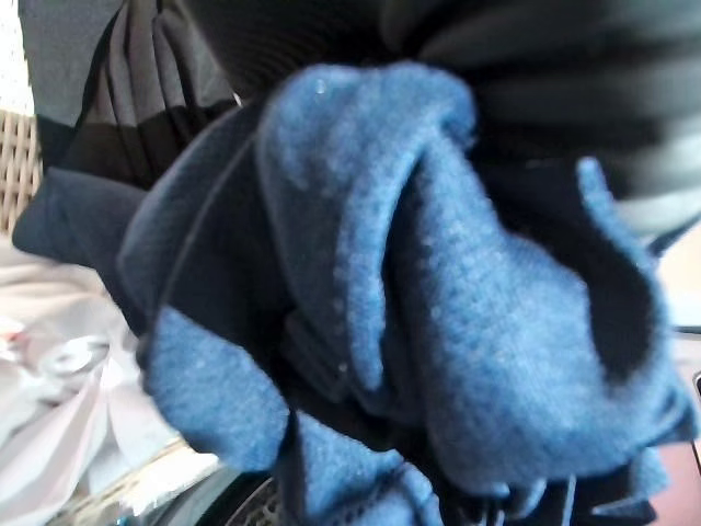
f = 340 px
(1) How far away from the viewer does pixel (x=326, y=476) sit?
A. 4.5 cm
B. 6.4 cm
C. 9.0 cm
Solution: B. 6.4 cm
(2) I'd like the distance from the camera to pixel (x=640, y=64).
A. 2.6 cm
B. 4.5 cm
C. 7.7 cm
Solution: B. 4.5 cm
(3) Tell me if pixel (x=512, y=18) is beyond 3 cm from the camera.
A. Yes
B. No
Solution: A. Yes
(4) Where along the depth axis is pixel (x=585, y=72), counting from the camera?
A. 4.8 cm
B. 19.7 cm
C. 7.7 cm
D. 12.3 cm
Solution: A. 4.8 cm
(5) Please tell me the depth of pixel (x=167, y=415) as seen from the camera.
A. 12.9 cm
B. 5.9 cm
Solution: B. 5.9 cm
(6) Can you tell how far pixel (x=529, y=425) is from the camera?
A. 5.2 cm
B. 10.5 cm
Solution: A. 5.2 cm
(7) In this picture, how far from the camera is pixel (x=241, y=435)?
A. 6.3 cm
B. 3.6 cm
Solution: A. 6.3 cm
